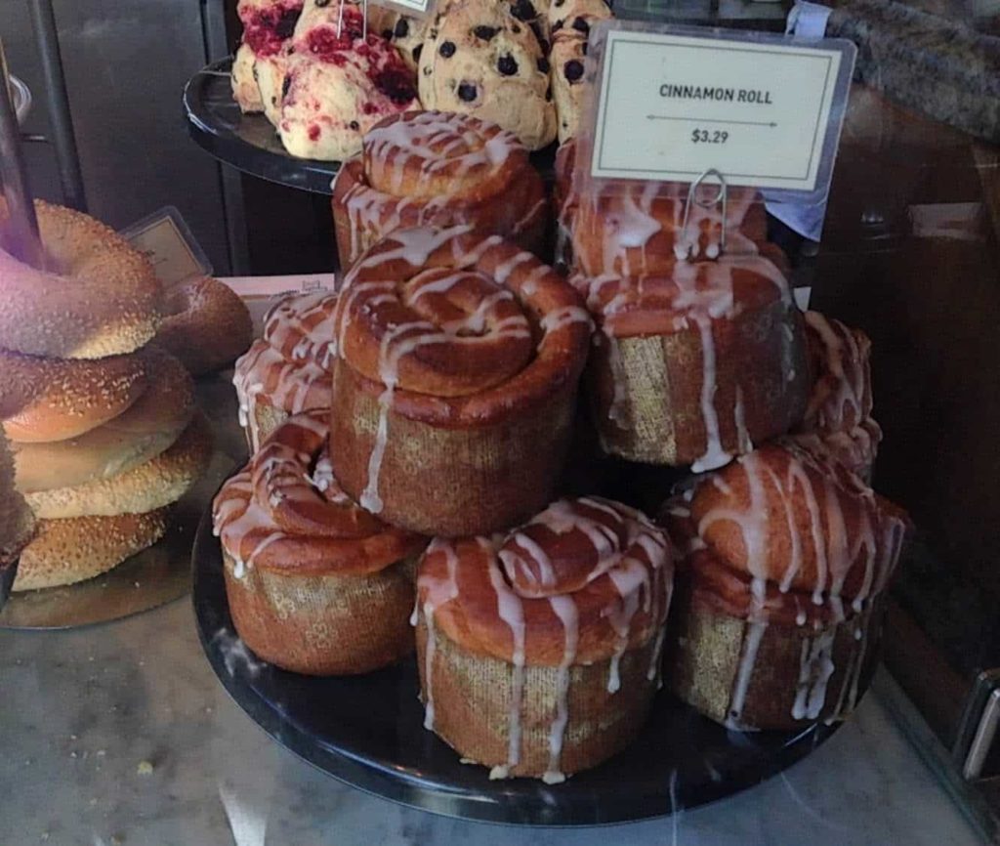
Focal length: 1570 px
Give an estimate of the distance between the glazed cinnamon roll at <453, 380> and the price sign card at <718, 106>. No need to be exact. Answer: Roughly 0.14 meters
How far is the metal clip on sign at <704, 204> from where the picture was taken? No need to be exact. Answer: Roughly 0.60 meters
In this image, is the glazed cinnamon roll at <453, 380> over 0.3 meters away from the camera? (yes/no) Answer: Yes
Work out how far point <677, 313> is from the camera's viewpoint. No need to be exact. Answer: Roughly 0.59 meters
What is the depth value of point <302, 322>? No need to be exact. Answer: Roughly 0.70 meters
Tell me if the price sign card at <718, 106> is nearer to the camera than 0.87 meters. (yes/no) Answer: Yes
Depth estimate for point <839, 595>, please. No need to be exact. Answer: Roughly 0.61 meters
